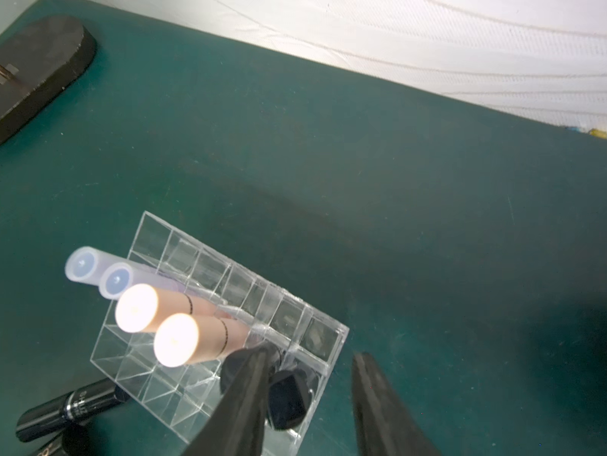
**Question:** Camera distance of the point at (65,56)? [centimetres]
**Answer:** 32.0

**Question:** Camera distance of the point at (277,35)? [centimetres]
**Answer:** 31.1

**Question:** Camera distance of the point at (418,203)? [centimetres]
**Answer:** 23.0

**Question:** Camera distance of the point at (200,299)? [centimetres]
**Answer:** 14.0

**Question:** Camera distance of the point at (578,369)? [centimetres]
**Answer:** 17.7

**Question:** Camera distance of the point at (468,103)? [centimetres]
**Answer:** 25.9

